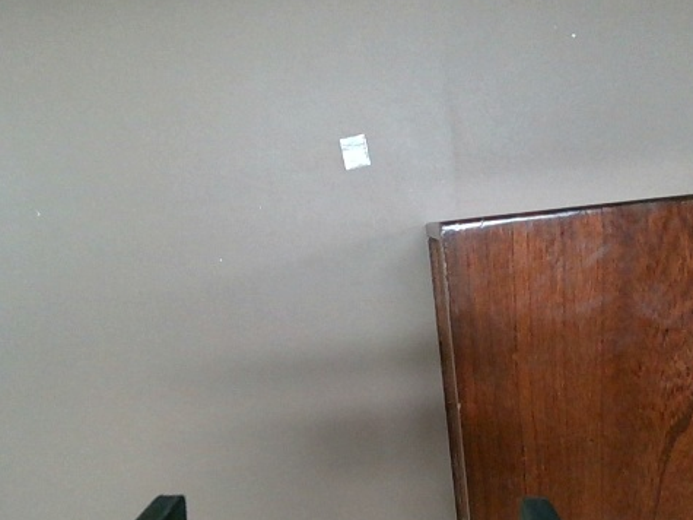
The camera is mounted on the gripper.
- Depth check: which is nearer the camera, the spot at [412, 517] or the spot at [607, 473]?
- Closer: the spot at [607, 473]
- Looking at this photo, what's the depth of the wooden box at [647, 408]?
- Somewhere near 32.8 cm.
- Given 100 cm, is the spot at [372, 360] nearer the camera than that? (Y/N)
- Y
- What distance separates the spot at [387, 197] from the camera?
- The spot at [387, 197] sits about 54.1 cm away.
